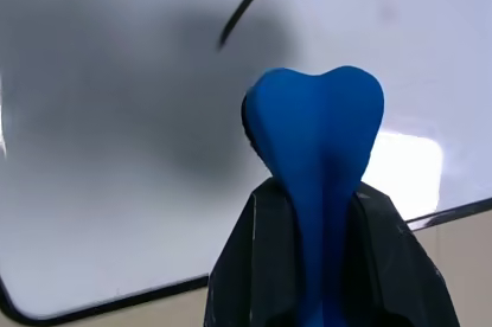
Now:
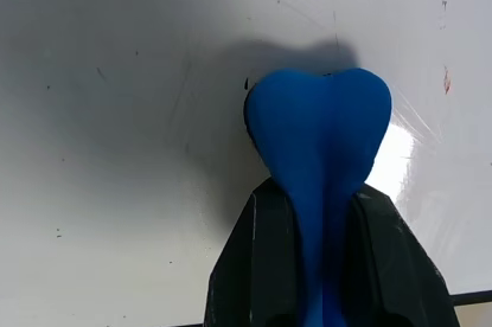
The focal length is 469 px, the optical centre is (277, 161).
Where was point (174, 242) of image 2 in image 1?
[191, 196]
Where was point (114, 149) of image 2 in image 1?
[131, 122]
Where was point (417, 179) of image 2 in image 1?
hidden
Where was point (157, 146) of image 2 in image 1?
[164, 115]
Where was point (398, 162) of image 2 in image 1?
hidden
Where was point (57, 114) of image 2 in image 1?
[84, 100]
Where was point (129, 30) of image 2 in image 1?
[130, 25]
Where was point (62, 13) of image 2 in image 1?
[78, 20]
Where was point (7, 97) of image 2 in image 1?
[46, 92]
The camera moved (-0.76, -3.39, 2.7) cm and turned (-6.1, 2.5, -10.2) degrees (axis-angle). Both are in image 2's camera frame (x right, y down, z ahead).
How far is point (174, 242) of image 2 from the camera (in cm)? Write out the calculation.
In image 1: (191, 196)
Lens distortion: small
Without the rotation = (191, 196) rotated by (6.1, -2.5, 10.2) degrees = (169, 129)
Parallax in y = 129 - 242 = -113 px
Pixels from centre = 129 - 161 = -32 px
Depth = (focal length * move down - pixels from centre * move ahead) / parallax = (469 * (-3.39) - (-32) * 2.7) / (-113) = (-1589.91 - (-86.4)) / (-113) = -1503.51 / (-113) = 13.3 cm
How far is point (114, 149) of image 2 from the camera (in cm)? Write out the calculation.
In image 1: (131, 122)
Lens distortion: small
Without the rotation = (131, 122) rotated by (6.1, -2.5, 10.2) degrees = (120, 42)
Parallax in y = 42 - 149 = -107 px
Pixels from centre = 42 - 161 = -119 px
Depth = (focal length * move down - pixels from centre * move ahead) / parallax = (469 * (-3.39) - (-119) * 2.7) / (-107) = (-1589.91 - (-321.3)) / (-107) = -1268.61 / (-107) = 11.9 cm
